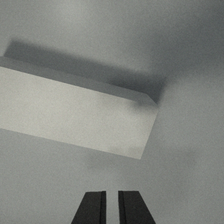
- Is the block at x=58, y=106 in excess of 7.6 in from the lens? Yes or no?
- no
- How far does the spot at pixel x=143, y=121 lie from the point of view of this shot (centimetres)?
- I'd estimate 14.6 cm.
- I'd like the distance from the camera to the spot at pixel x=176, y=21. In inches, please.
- I'd estimate 6.6 in.
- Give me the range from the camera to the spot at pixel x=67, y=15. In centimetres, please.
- The spot at pixel x=67, y=15 sits about 16.1 cm away.
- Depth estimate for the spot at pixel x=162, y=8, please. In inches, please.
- 6.4 in.
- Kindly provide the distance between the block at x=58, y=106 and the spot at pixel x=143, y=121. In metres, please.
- Around 0.067 m, point to point.
